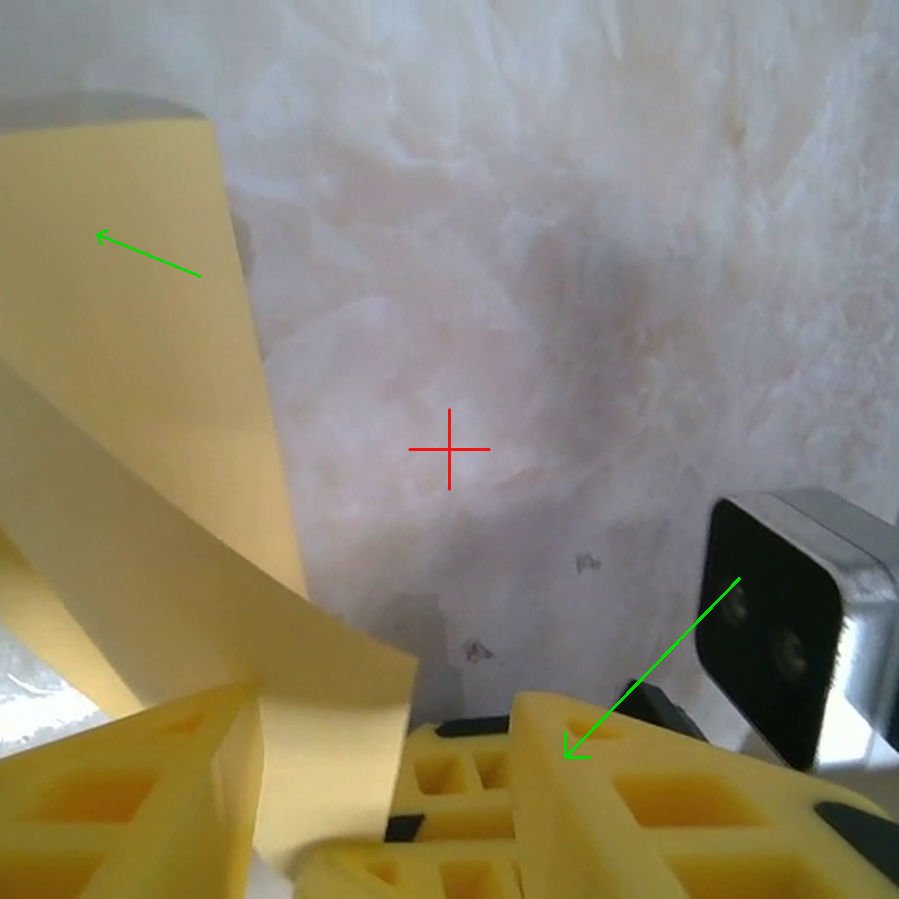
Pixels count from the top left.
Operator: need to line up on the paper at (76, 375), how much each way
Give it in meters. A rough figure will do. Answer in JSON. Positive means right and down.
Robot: {"right_m": -0.05, "down_m": -0.03}
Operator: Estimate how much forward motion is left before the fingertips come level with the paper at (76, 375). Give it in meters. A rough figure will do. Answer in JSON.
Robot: {"value_m": 0.04}
